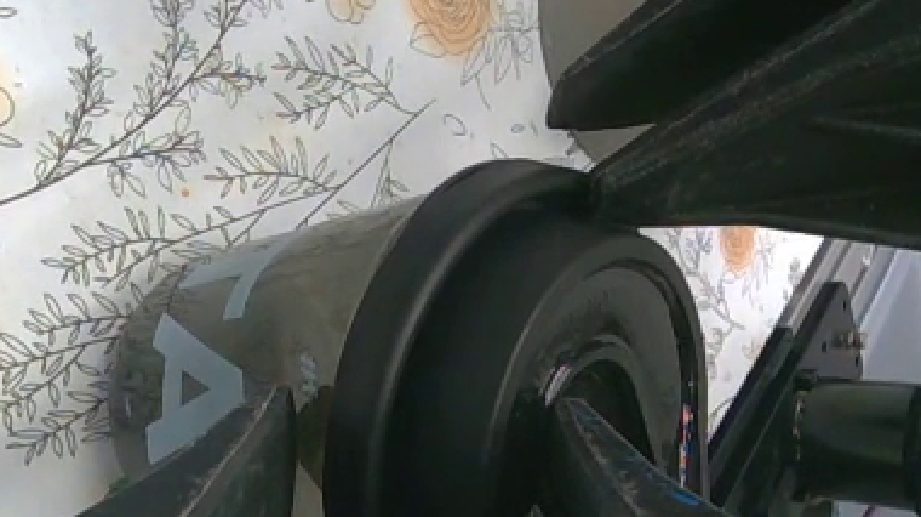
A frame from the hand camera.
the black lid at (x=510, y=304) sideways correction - Right 13 mm
